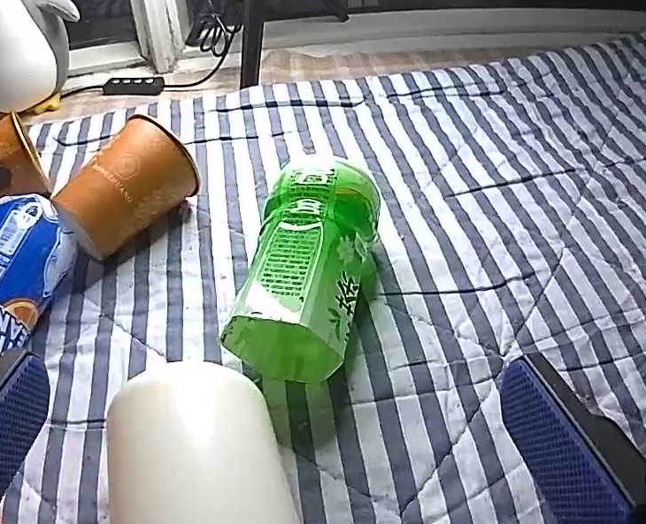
Along the camera's viewing axis, the spot at (583,132) is 429mm out.
The image puts the spot at (38,494) at a depth of 229mm.
The spot at (179,440) lies at roughly 187mm from the camera.
The estimated depth of the spot at (88,132) from the camera is 451mm.
